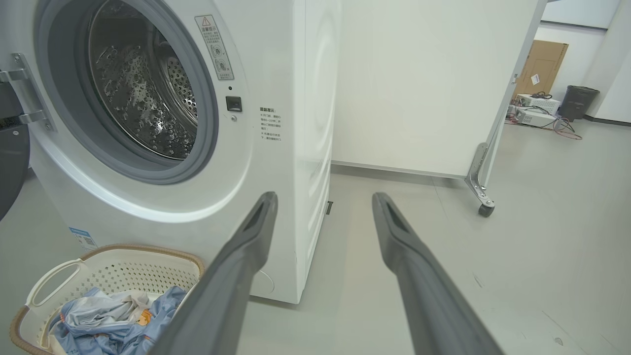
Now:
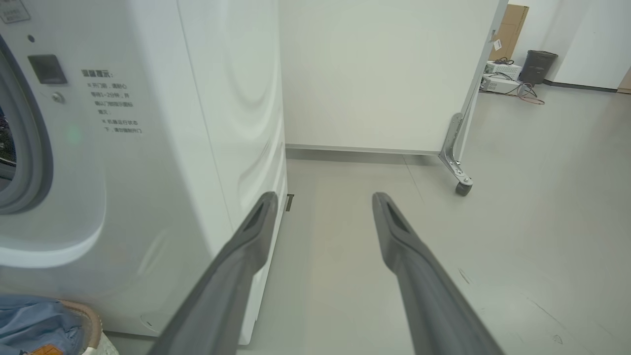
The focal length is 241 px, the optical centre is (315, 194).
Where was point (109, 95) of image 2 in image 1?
[270, 121]
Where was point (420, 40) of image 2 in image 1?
[451, 81]
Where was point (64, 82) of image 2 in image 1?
[240, 110]
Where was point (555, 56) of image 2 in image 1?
[596, 92]
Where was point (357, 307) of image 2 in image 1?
[383, 292]
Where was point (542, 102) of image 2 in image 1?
[579, 137]
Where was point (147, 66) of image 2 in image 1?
[293, 108]
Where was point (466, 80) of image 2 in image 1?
[490, 113]
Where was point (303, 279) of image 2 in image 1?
[340, 266]
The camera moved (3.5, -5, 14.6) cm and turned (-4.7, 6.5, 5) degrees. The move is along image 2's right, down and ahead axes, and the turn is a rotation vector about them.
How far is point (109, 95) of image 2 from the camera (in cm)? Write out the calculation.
In image 1: (270, 121)
Lens distortion: small
Corrected for the turn = (270, 121) rotated by (4.7, -6.5, -5) degrees = (232, 102)
Disparity in x = 232 - 109 = 123 px
Pixels from centre = 232 - 315 = -83 px
Depth = (focal length * move right - pixels from centre * move ahead) / disparity = (241 * 3.5 - (-83) * 14.6) / 123 = (843.5 - (-1211.8)) / 123 = 2055.3 / 123 = 16.7 cm
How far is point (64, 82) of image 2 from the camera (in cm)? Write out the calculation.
In image 1: (240, 110)
Lens distortion: too large to triangulate
Depth by eye ~ 17.4 cm
